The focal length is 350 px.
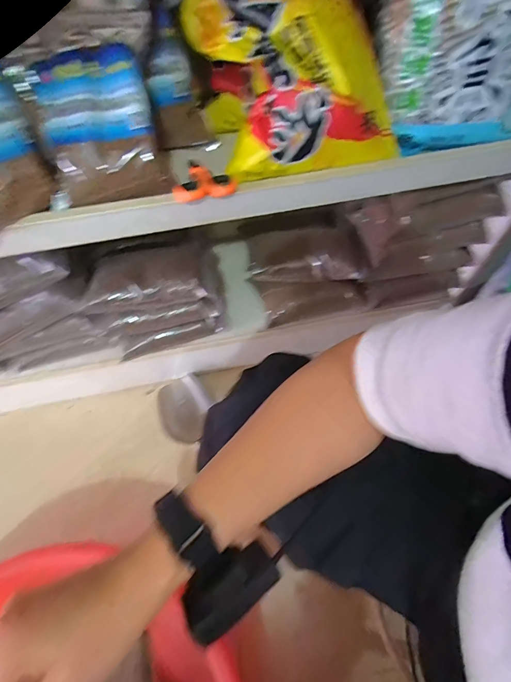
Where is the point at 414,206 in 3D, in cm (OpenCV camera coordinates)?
(27.4, -23.1, 60.4)

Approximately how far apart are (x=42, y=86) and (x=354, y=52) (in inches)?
14.68

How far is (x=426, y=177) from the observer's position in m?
0.55

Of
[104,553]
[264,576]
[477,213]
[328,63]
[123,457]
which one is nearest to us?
[264,576]

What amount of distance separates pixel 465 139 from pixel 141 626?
0.63 meters

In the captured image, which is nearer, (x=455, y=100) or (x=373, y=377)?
(x=373, y=377)

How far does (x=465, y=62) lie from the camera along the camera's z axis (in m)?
0.42

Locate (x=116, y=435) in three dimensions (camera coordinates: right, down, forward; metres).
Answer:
(-0.339, 0.230, 0.854)

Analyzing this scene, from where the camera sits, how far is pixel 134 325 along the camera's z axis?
26.65 inches

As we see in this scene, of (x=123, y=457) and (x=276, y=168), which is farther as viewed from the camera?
(x=123, y=457)

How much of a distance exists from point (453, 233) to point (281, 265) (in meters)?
0.33

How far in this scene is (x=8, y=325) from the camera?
616 millimetres

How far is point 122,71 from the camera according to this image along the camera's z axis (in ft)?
1.34

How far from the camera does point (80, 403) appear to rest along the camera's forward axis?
85.2 centimetres

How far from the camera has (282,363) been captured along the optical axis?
0.40m

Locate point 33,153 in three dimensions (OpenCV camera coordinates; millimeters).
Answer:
(-268, -227, 424)

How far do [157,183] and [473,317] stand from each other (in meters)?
0.41

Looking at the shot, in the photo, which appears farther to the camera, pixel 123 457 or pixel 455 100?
pixel 123 457

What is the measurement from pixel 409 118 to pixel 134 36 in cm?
36.5

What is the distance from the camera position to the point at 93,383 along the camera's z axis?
81.4 cm

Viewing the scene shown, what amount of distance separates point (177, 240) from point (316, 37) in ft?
1.42

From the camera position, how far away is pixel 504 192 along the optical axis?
1.870 feet

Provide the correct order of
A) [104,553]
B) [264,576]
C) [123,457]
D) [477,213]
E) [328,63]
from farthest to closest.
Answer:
[123,457] → [477,213] → [104,553] → [328,63] → [264,576]
